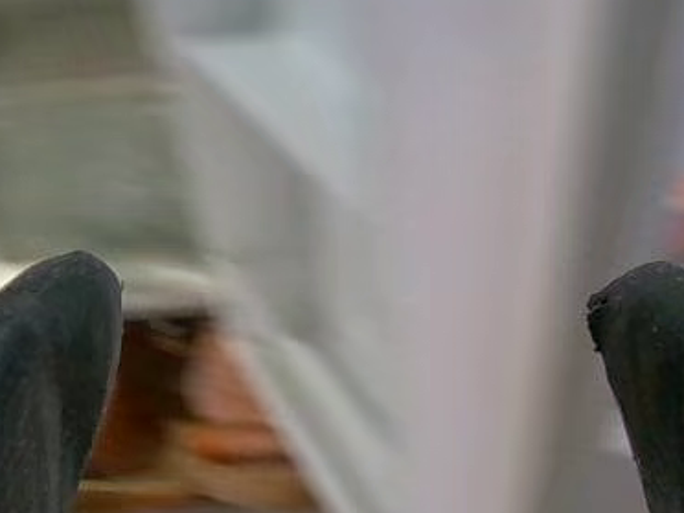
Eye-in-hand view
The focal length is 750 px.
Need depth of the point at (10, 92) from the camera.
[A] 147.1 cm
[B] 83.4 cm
B
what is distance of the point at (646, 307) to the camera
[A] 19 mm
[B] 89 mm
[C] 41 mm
B
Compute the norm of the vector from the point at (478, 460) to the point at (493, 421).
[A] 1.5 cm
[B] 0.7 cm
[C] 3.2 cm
C
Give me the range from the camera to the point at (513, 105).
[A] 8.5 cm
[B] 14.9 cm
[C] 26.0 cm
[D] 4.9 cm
C
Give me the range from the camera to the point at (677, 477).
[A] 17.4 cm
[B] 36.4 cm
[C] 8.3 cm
C
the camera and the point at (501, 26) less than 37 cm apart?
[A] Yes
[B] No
A
